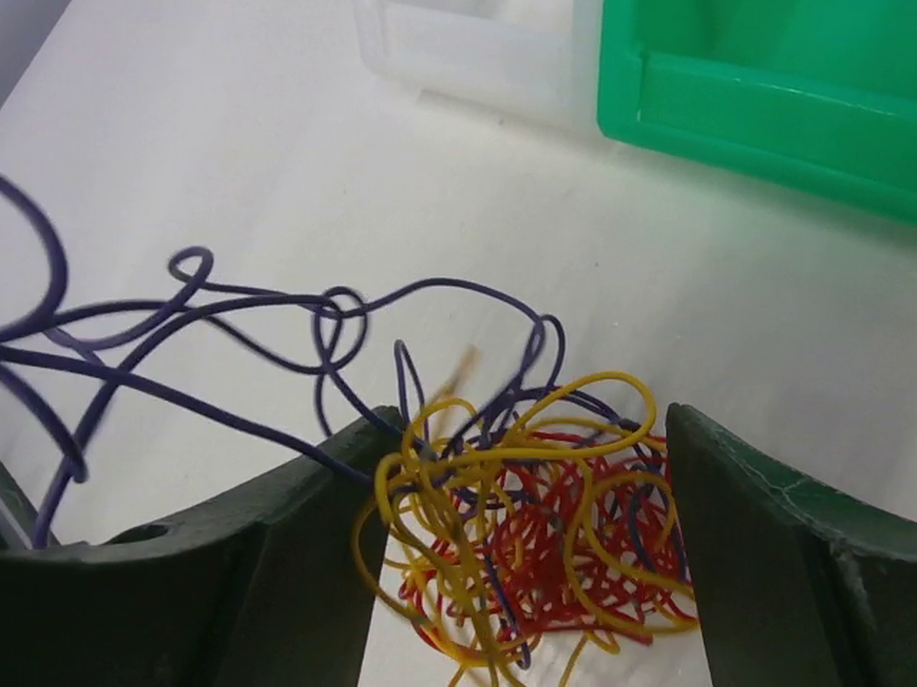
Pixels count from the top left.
**Could you check whether the gripper is right or left of the white bin seen at x=503, y=53 in this image?**
Right.

**Versus the green tray seen at x=900, y=106, is the white bin seen at x=503, y=53 further right or further left in the image?**
Left.

**Would a 60 millimeters advance of the gripper leave its fingertips short of the spot where they're even with the white bin seen at x=503, y=53?**
Yes.

**Hey, if I nudge the gripper 28 millimeters forward, are the fingertips going to end up past the green tray seen at x=900, y=106?**
No.

